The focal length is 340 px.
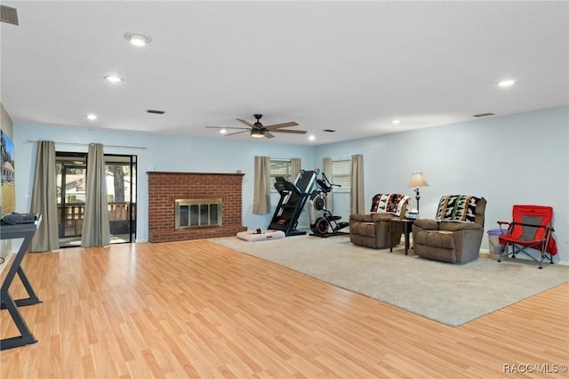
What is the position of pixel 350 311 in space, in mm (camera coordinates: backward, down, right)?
(-3350, 1196, 648)

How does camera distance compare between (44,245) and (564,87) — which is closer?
(564,87)

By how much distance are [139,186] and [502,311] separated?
6955 mm

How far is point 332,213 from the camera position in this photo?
9672mm

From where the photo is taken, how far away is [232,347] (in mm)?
2611

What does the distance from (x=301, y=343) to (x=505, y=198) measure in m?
4.99

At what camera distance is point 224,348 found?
2598 mm

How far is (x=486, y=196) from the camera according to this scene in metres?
6.13

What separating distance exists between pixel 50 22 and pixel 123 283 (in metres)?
3.06

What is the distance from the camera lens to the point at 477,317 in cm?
317

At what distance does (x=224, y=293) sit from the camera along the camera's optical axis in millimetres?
3928

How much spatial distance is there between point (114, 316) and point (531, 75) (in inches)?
193

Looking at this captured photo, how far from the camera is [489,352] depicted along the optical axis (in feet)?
8.23

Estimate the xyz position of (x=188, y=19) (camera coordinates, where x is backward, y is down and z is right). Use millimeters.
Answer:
(-2373, -1180, -669)

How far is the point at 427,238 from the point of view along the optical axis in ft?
17.9

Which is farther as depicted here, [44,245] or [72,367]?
[44,245]

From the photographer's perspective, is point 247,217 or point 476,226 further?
point 247,217

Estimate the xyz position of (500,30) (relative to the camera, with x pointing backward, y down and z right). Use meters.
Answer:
(-2.57, -1.19, 1.62)

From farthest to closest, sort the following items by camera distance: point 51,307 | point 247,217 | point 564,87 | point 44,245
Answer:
1. point 247,217
2. point 44,245
3. point 564,87
4. point 51,307

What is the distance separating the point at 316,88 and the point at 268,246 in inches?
144

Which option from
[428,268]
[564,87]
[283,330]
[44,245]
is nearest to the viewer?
[283,330]

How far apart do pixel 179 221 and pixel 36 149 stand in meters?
3.08

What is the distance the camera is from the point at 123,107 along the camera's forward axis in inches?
199
